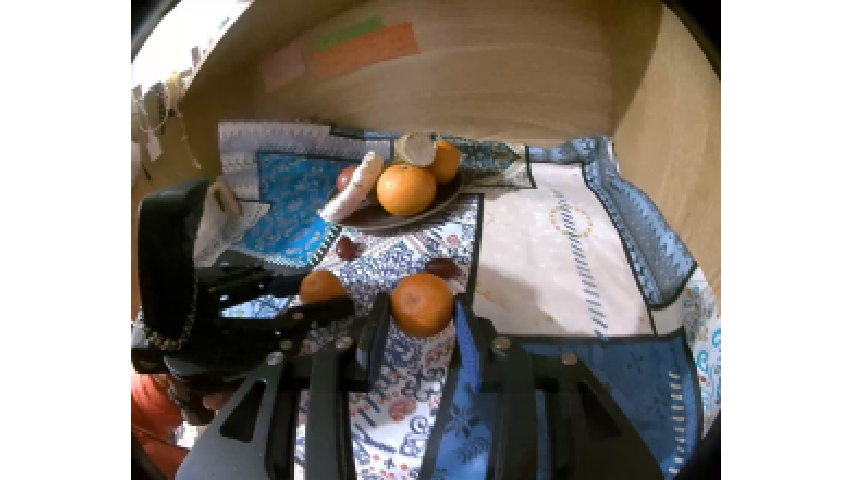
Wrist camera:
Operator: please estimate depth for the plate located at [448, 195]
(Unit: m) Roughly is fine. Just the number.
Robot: 0.26
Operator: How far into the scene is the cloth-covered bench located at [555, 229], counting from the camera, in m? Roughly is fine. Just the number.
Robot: 0.21
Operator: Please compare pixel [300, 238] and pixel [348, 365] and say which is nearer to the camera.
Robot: pixel [348, 365]
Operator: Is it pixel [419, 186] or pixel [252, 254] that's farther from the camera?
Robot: pixel [252, 254]
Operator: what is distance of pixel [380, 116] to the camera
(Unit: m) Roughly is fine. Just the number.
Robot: 0.38
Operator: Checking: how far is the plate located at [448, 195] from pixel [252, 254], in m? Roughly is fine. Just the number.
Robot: 0.29
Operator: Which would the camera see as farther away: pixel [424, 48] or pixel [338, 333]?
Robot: pixel [424, 48]
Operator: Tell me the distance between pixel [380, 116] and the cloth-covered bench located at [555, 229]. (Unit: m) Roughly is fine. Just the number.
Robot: 0.35
